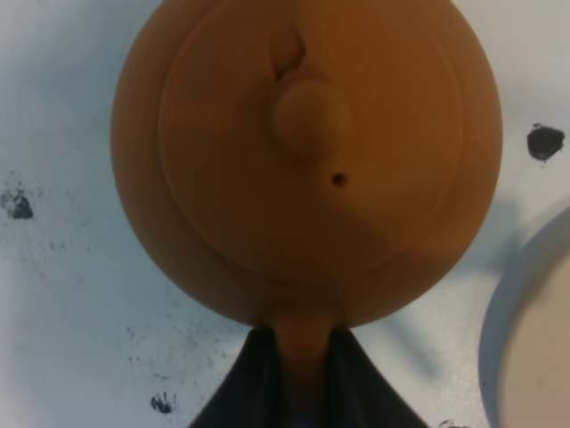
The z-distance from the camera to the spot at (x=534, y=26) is 163mm.
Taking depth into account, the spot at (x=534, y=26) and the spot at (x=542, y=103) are 24mm apart.
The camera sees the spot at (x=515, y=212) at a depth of 160mm.
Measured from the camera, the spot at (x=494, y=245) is 161mm away.
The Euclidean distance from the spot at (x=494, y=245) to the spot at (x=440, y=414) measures 53mm.
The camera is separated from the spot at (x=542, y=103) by 159mm.
